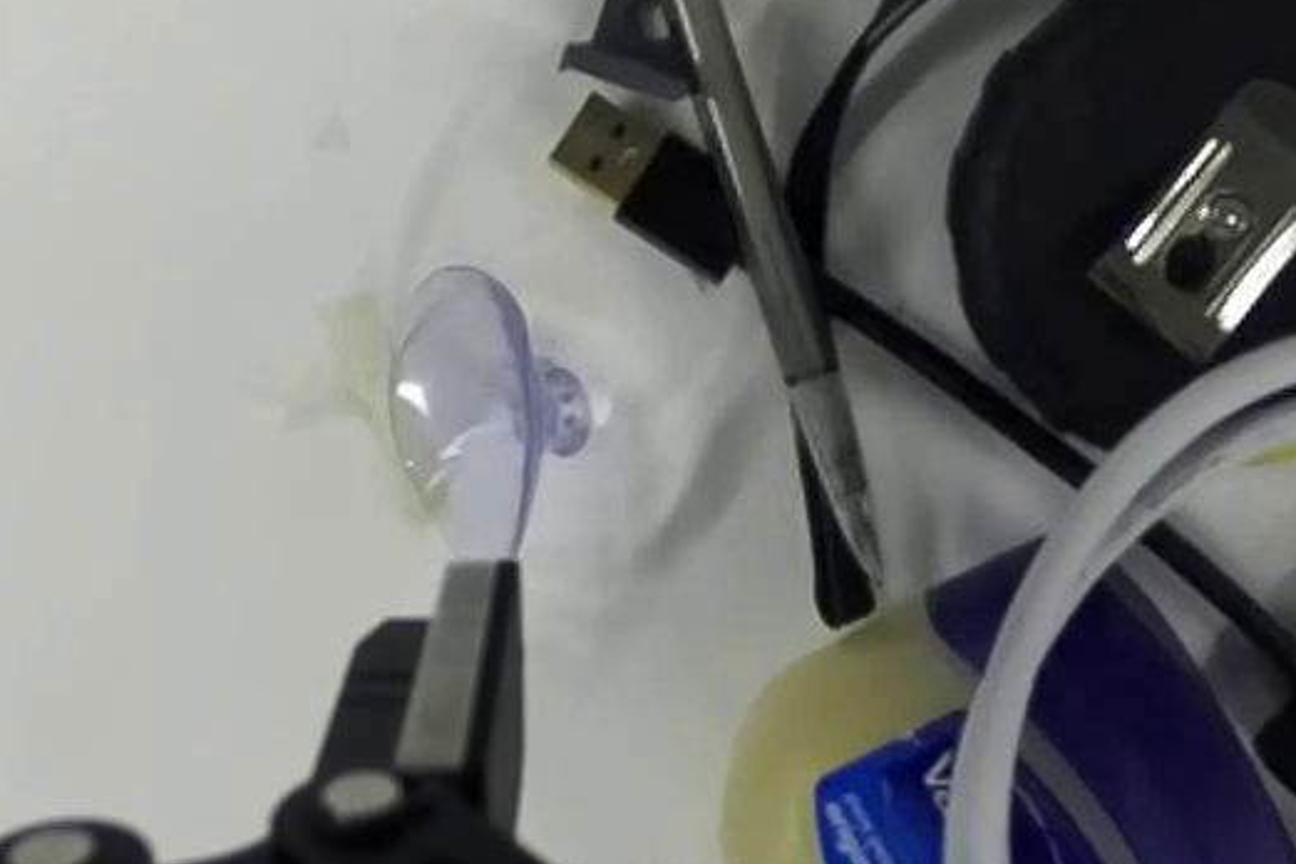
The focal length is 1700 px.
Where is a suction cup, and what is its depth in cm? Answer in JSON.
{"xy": [485, 403], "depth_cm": 26.0}
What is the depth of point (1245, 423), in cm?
21.0
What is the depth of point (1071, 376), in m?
0.218
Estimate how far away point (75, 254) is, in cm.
26.3
